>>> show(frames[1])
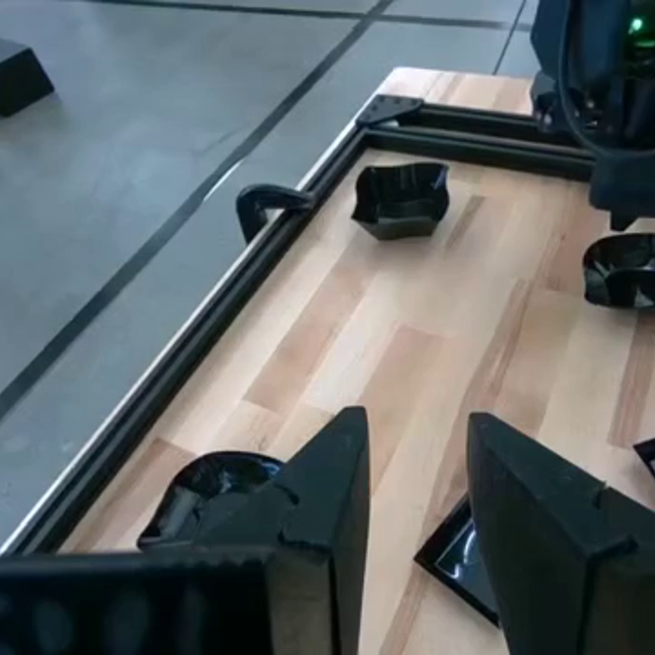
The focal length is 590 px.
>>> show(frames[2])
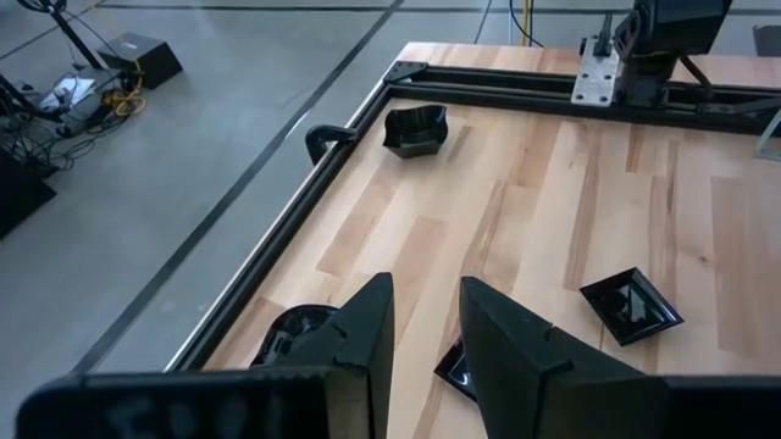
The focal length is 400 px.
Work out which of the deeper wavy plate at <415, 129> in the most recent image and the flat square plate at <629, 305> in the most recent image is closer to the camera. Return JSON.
{"value": "flat square plate"}
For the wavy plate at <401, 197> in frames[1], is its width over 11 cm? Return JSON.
{"value": false}
